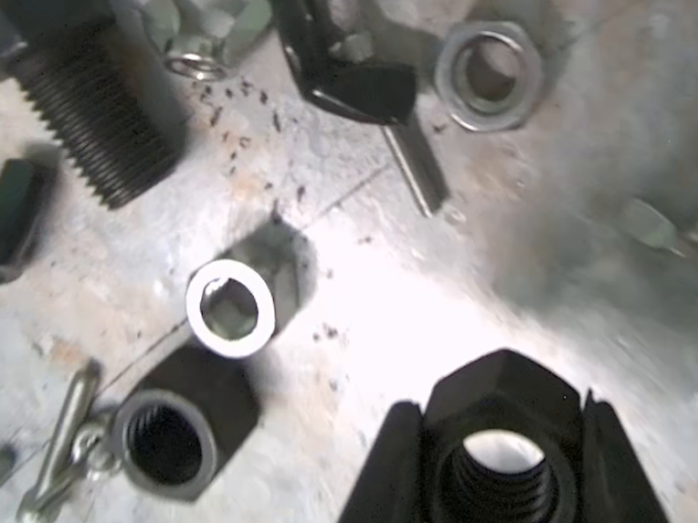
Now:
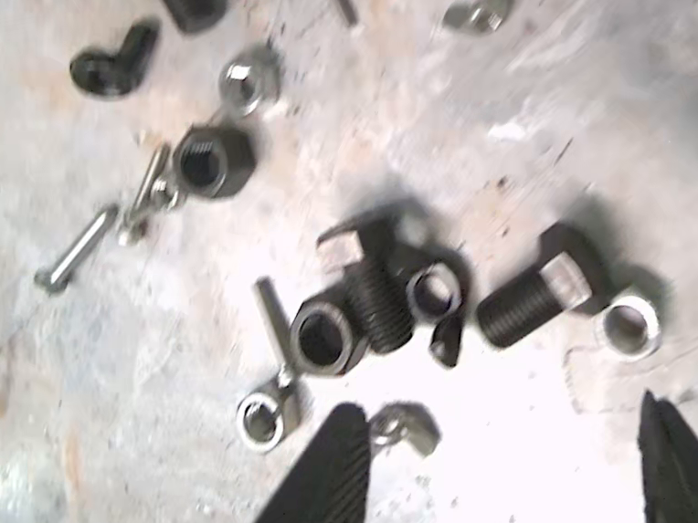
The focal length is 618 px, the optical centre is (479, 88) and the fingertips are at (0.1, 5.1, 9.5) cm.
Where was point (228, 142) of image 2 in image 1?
[213, 409]
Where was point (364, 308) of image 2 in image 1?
out of view
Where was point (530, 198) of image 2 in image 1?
out of view
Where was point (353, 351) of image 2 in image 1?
out of view
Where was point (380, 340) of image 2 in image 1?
out of view
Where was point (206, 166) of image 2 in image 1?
[177, 458]
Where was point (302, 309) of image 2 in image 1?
out of view
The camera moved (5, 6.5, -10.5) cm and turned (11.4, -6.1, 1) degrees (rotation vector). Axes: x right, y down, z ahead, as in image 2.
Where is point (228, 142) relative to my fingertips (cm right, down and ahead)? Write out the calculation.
Same point in image 1: (213, 409)
Lens distortion: small
Without the rotation = (213, 409) rotated by (-11.4, 6.1, -1) degrees = (265, 572)
Parallax in y = 572 − 142 = 430 px
Pixels from centre = 572 − 88 = 484 px
Depth = (focal length × move down − pixels from centre × move ahead) ÷ parallax = (618 × 6.5 − 484 × (-10.5)) ÷ 430 = (4017 − (-5082)) ÷ 430 = 9099 ÷ 430 = 21.2 cm
Right of the camera = (x − centre x) × depth ÷ focal length = (228 − 479) × 21.2 ÷ 618 = -8.6 cm
Down from the camera = (y − centre y) × depth ÷ focal length = (142 − 88) × 21.2 ÷ 618 = 1.9 cm
From the fingertips = (right, down, depth) − fingertips = (-8.6, 1.9, 21.2) − (0.1, 5.1, 9.5) = (-8.7, -3.2, 11.7) cm
Between the fingers? no
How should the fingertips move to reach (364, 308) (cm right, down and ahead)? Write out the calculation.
Same point in image 1: out of view, so can't triangulate
Estimated depth ≈ 20.0 cm
Right of the camera ≈ -3.7 cm
Down from the camera ≈ 6.7 cm
From the fingertips = (right, down, depth) − fingertips = (-3.7, 6.7, 20.0) − (0.1, 5.1, 9.5) = (-3.8, 1.6, 10.5) cm
Between the fingers? no
